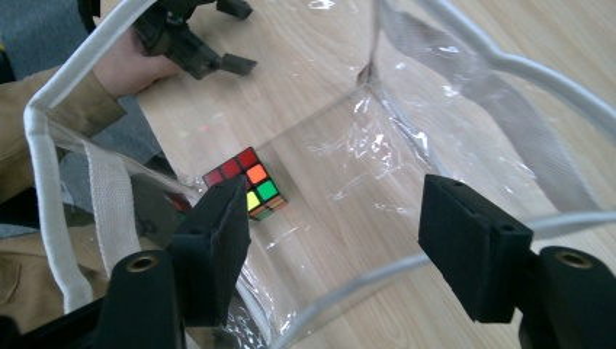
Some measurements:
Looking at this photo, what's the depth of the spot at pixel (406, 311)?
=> Roughly 309 millimeters.
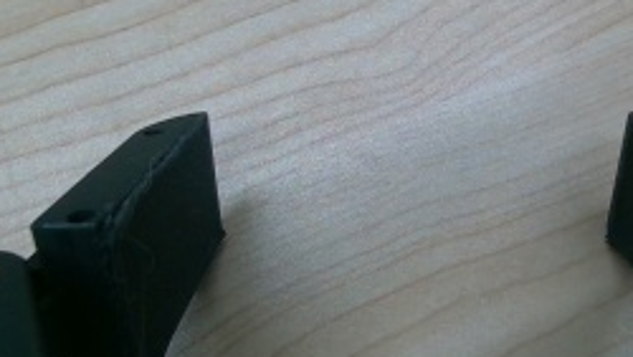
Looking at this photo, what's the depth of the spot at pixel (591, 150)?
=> Roughly 105 millimeters.
